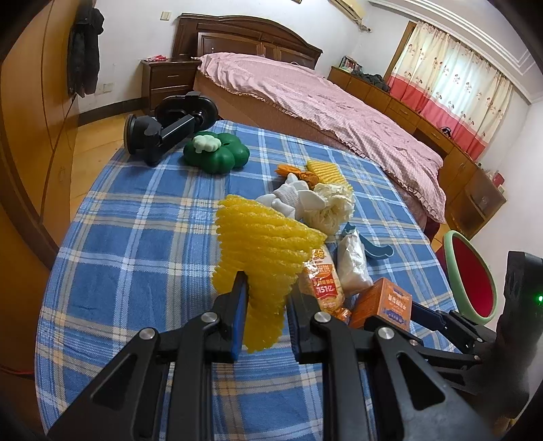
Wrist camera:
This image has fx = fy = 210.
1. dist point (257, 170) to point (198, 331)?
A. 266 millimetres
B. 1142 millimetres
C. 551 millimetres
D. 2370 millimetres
A.
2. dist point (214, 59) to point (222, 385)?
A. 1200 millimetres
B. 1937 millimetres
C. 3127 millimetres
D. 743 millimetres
B.
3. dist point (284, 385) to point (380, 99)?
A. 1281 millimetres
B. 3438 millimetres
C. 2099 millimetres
B.
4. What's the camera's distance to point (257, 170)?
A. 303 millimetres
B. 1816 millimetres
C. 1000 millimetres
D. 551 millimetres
A.
